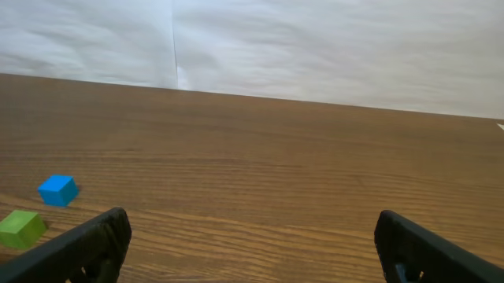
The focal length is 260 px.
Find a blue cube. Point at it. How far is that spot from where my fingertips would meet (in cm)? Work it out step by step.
Where the fingertips would meet: pixel (251, 223), depth ≈ 9.9 cm
Blue cube: pixel (58, 189), depth ≈ 30.0 cm
Forward = object depth - fingertip depth = 30.0 - 9.9 = 20.1 cm
Right of the fingertips ≈ -22.5 cm
Down from the fingertips ≈ 2.3 cm
Distance = √(forward² + right² + down²) = √(20.1² + (-22.5)² + 2.3²) = 30.3 cm
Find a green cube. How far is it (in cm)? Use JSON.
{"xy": [22, 228], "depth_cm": 25.4}
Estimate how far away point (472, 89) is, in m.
0.578
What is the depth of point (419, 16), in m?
0.504
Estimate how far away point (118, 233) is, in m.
0.092
